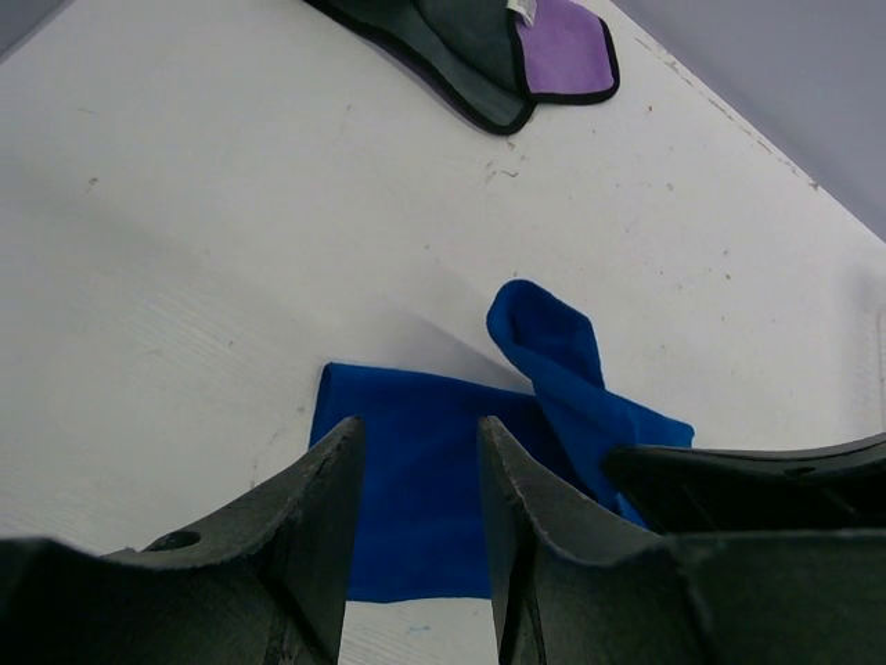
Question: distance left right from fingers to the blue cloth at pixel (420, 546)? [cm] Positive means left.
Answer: 1.3

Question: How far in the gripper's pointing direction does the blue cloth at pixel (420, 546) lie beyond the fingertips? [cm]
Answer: 5.3

